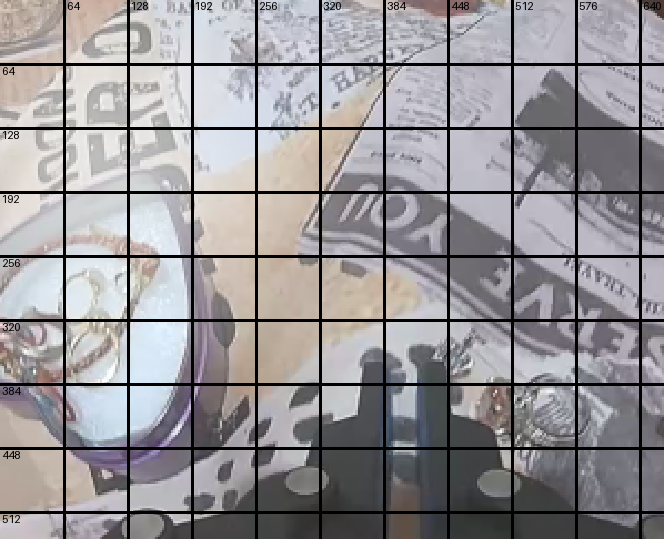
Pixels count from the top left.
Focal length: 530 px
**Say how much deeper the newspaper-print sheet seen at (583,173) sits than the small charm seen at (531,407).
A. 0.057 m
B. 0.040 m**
A.

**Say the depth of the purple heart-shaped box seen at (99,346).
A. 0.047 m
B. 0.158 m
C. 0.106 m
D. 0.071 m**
B.

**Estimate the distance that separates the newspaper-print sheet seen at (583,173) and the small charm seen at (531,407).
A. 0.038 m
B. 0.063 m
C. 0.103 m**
C.

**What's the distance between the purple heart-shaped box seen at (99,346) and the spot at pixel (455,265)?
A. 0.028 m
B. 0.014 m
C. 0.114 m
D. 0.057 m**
C.

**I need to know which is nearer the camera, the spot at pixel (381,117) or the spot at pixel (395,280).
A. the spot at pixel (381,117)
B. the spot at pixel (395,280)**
B.

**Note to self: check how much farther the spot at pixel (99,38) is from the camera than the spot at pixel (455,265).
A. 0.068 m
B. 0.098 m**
B.

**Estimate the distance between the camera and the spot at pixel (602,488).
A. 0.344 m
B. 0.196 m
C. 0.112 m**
C.

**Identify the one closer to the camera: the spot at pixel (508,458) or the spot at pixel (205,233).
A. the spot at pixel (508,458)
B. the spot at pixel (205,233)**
A.

